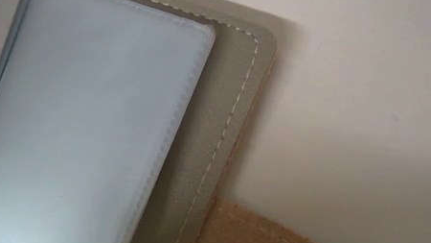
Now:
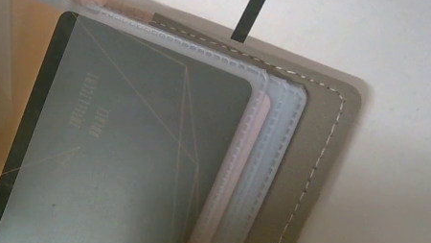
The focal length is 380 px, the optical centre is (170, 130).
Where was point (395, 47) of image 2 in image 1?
out of view
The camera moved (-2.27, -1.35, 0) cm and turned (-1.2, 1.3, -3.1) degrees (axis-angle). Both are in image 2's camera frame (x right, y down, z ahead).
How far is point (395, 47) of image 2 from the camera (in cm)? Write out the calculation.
Match in image 1: out of view, so can't triangulate
Depth ≈ 8.9 cm
